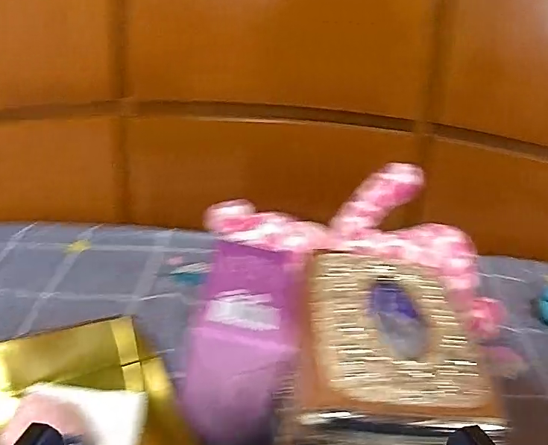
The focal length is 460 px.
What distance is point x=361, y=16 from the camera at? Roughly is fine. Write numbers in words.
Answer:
fifty-one centimetres
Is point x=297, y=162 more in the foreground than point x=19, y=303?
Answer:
no
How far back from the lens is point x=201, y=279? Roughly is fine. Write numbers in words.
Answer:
forty-eight centimetres
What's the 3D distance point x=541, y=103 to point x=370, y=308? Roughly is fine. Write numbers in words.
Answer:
forty-six centimetres
